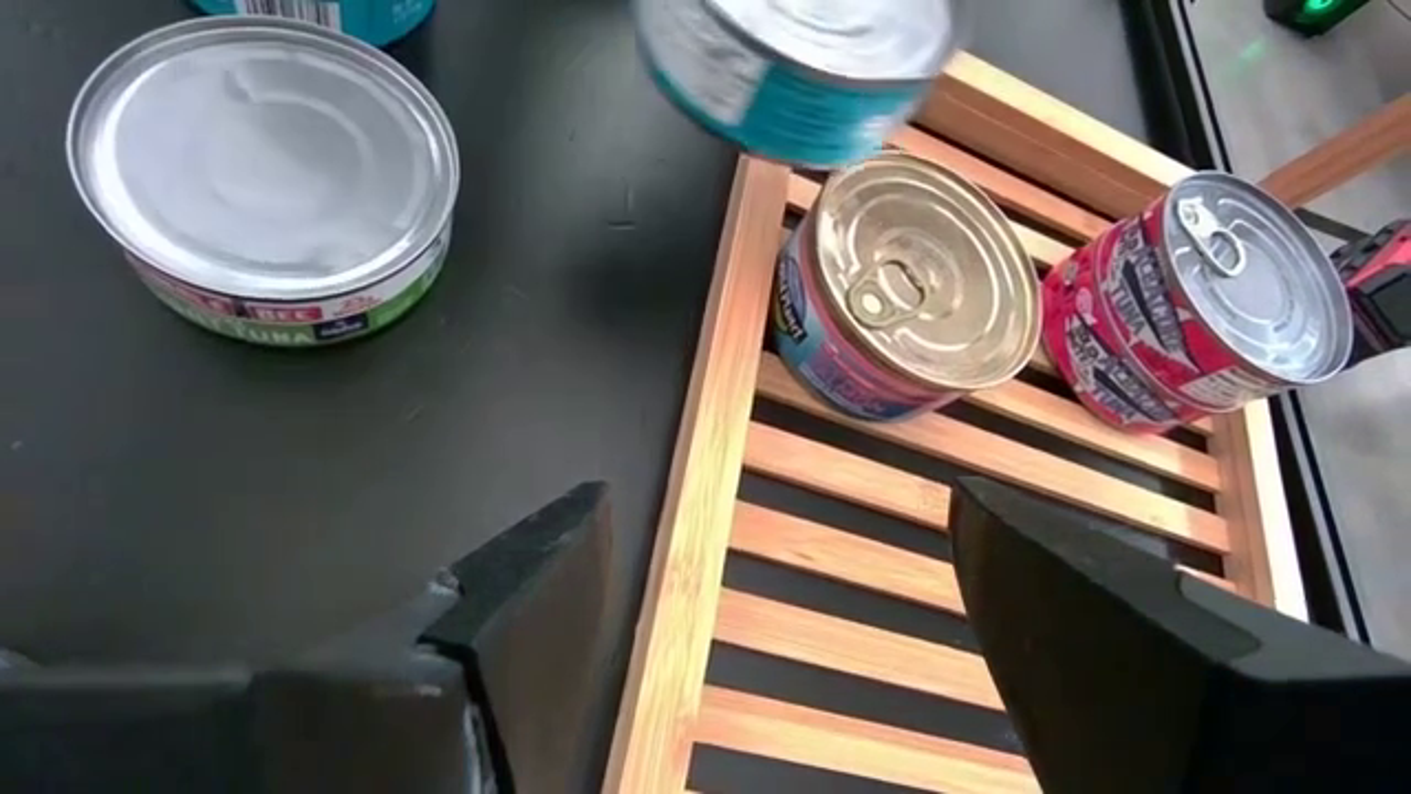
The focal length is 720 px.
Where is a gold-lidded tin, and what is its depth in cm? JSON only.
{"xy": [905, 279], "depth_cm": 23.4}
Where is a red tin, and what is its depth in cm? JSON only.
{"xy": [1202, 287], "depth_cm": 25.3}
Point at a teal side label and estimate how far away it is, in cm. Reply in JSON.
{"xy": [834, 111], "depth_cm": 18.7}
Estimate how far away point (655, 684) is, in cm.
18.4
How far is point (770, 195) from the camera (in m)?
0.263
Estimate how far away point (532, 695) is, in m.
0.076
